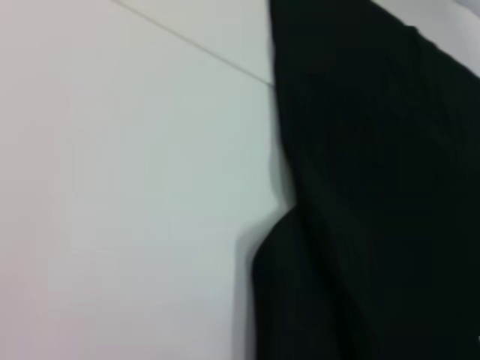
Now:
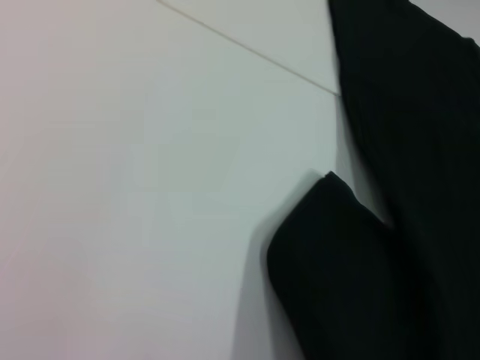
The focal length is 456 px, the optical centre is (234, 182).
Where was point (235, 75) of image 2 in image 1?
[155, 61]
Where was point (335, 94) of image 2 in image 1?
[269, 84]
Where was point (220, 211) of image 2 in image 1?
[127, 217]
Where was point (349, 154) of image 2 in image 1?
[280, 148]
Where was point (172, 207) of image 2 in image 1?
[66, 215]
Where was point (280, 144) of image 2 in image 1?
[204, 139]
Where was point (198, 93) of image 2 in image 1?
[109, 81]
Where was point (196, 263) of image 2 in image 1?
[91, 280]
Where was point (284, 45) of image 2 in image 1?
[215, 29]
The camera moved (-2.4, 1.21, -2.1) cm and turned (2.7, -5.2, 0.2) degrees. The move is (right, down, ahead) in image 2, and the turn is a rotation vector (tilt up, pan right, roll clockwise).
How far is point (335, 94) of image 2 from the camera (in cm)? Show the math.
In image 1: (269, 84)
Lens distortion: small
With the camera's turn undone = (269, 84) rotated by (-2.7, 5.2, -0.2) degrees = (310, 105)
Parallax in x = 310 - 335 = -25 px
Pixels from centre = 310 - 234 = 76 px
Depth = (focal length * move right - pixels from centre * move ahead) / parallax = (456 * (-2.4) - 76 * (-2.1)) / (-25) = (-1094.4 - (-159.6)) / (-25) = -934.8 / (-25) = 37.4 cm
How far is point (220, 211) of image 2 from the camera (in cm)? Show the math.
In image 1: (127, 217)
Lens distortion: small
With the camera's turn undone = (127, 217) rotated by (-2.7, 5.2, -0.2) degrees = (170, 238)
Parallax in x = 170 - 220 = -50 px
Pixels from centre = 170 - 234 = -64 px
Depth = (focal length * move right - pixels from centre * move ahead) / parallax = (456 * (-2.4) - (-64) * (-2.1)) / (-50) = (-1094.4 - 134.4) / (-50) = -1228.8 / (-50) = 24.6 cm
